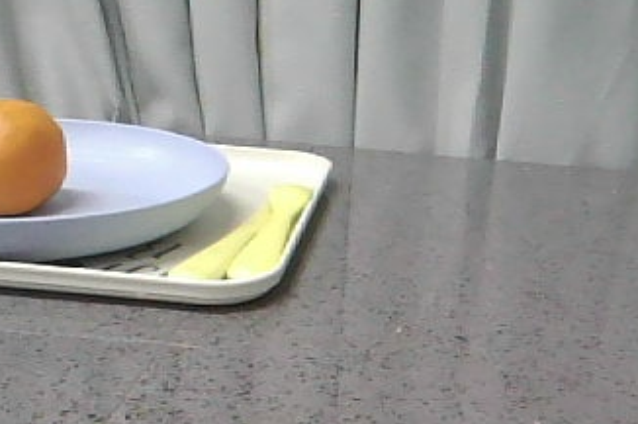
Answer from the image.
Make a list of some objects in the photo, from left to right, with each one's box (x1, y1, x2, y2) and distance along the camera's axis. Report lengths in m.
yellow marker: [166, 201, 270, 279], 0.470 m
yellow marker: [227, 184, 311, 279], 0.485 m

